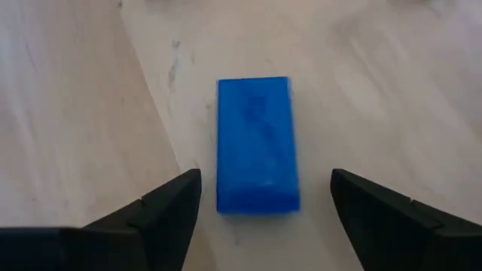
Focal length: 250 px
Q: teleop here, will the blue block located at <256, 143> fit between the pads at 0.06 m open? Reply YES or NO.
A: YES
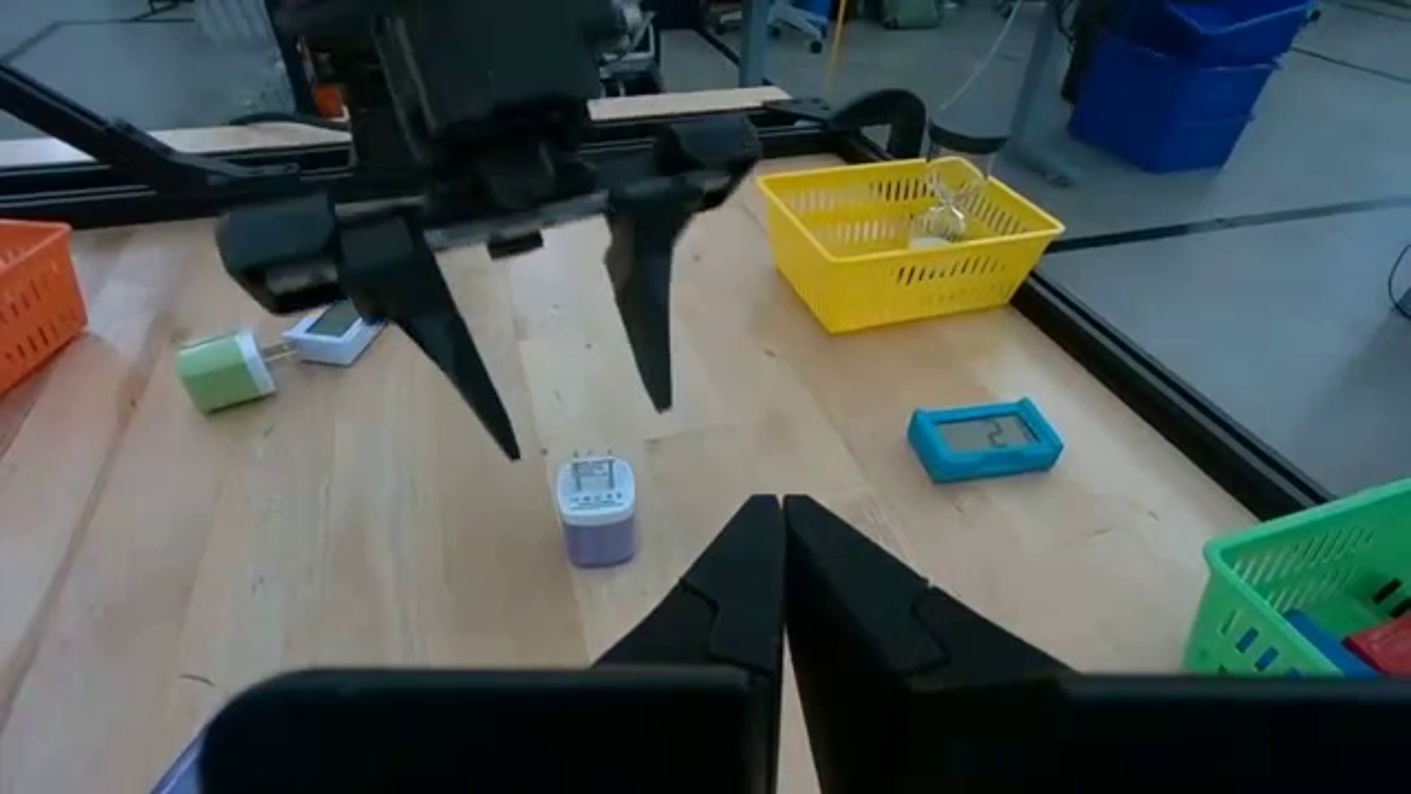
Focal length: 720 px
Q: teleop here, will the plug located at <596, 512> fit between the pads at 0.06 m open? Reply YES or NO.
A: YES
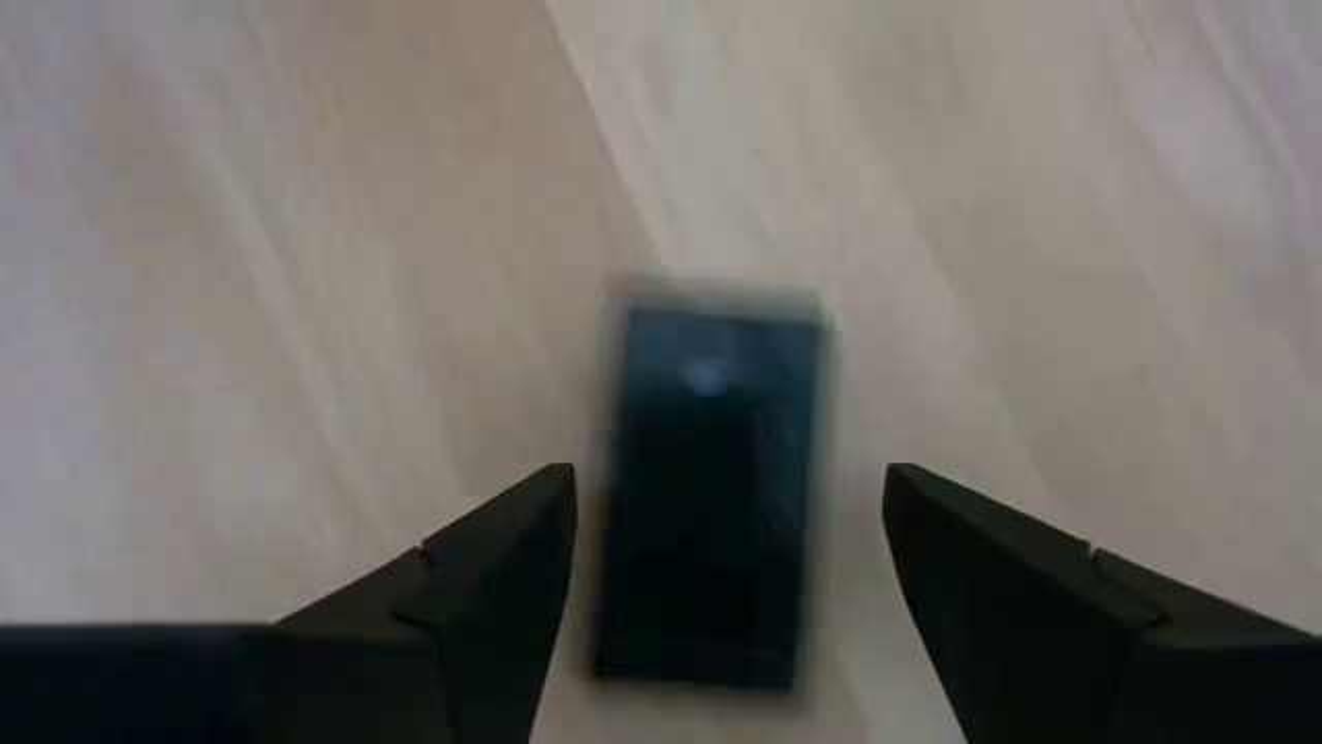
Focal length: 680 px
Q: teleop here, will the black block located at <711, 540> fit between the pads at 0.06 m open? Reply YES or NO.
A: YES
